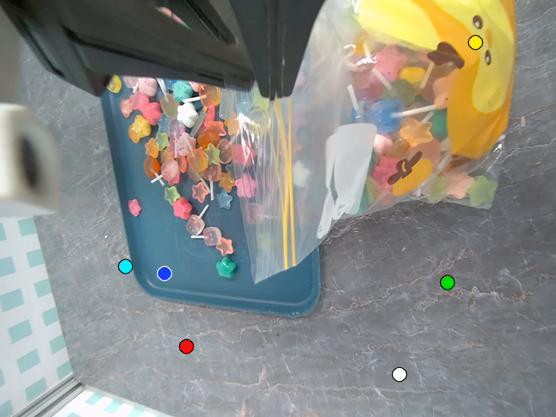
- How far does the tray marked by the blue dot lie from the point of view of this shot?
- Approx. 0.329 meters
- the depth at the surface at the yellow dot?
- Approx. 0.128 meters
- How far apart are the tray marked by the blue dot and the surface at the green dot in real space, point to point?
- Approx. 0.336 meters
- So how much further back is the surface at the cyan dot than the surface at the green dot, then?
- Approx. 0.158 meters
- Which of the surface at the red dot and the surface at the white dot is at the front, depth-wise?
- The surface at the white dot
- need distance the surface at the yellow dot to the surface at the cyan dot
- Approx. 0.451 meters
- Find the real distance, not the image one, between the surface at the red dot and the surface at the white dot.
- Approx. 0.285 meters
